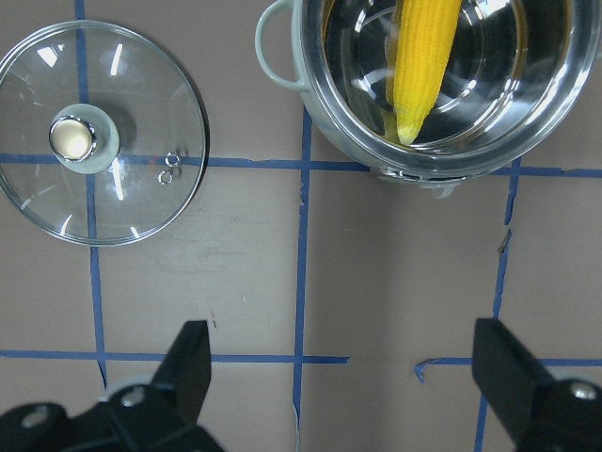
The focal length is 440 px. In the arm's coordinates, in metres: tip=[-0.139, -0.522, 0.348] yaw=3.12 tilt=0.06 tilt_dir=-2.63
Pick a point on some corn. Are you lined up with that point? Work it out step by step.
Corn: pixel (429, 21)
Where the gripper would land: (310, 205)
Gap right in the picture ~ 0.101 m
Gap up in the picture ~ 0.169 m
Picture right, in the arm's axes = (cos(yaw), sin(yaw)) = (cos(3.12), sin(3.12)) = (-1.000, 0.022)
Picture up, in the arm's axes = (-sin(yaw), cos(yaw)) = (-0.022, -1.000)
Move = gap right * picture right + gap up * picture up = 0.101 * (-1.000, 0.022) + 0.169 * (-0.022, -1.000) = (-0.105, -0.167) m
Goal = tip + move = (-0.139, -0.522) + (-0.105, -0.167) = (-0.244, -0.689) m
Length of the move = sqrt((-0.105)**2 + (-0.167)**2) = 0.197 m
Lined up (within 0.02 m)? 0.197 >= 0.02, so no
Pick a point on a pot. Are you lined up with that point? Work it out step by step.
Pot: pixel (523, 56)
Where the gripper would land: (310, 205)
Gap right in the picture ~ 0.196 m
Gap up in the picture ~ 0.144 m
Picture right, in the arm's axes = (cos(yaw), sin(yaw)) = (cos(3.12), sin(3.12)) = (-1.000, 0.022)
Picture up, in the arm's axes = (-sin(yaw), cos(yaw)) = (-0.022, -1.000)
Move = gap right * picture right + gap up * picture up = 0.196 * (-1.000, 0.022) + 0.144 * (-0.022, -1.000) = (-0.199, -0.140) m
Goal = tip + move = (-0.139, -0.522) + (-0.199, -0.140) = (-0.338, -0.662) m
Length of the move = sqrt((-0.199)**2 + (-0.140)**2) = 0.243 m
Lined up (within 0.02 m)? 0.243 >= 0.02, so no
